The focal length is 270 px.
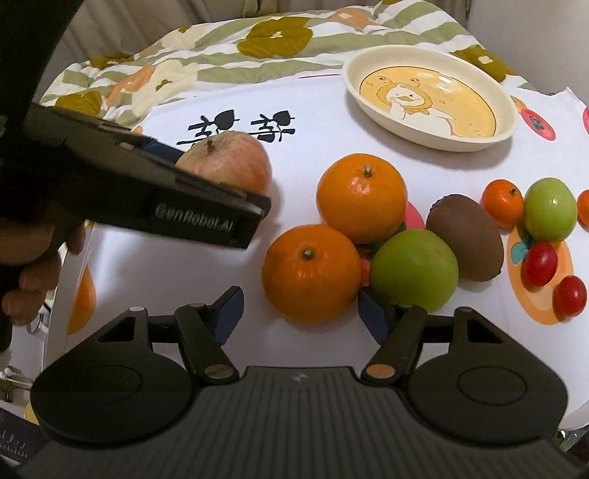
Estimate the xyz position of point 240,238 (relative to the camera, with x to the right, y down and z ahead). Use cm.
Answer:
(-2.4, 0.5, 11.1)

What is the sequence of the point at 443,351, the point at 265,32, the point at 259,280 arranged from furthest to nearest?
1. the point at 265,32
2. the point at 259,280
3. the point at 443,351

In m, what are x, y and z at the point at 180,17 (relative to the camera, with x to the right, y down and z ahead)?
(-0.548, -0.973, 0.909)

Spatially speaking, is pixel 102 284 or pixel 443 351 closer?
pixel 443 351

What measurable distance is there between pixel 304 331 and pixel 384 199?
0.312 feet

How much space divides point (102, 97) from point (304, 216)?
1.042m

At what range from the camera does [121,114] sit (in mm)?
685

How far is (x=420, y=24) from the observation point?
0.743 metres

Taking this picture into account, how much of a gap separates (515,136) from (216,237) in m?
0.332

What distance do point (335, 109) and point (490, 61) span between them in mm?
767

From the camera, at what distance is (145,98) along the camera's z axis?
2.328 feet

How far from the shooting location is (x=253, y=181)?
0.172m

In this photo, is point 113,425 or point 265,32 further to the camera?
point 265,32

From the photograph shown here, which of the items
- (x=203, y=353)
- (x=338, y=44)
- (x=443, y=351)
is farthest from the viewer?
(x=338, y=44)

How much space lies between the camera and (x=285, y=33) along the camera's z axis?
741 millimetres

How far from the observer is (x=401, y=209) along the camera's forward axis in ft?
0.539

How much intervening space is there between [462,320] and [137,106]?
3.062 ft

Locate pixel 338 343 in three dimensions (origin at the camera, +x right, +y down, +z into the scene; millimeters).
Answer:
(25, 72, 158)

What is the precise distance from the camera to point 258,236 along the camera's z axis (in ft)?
0.669

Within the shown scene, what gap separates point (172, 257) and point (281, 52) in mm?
765

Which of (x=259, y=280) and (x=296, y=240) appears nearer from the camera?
(x=296, y=240)

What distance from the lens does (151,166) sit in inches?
3.73

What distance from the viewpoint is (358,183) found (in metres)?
0.161
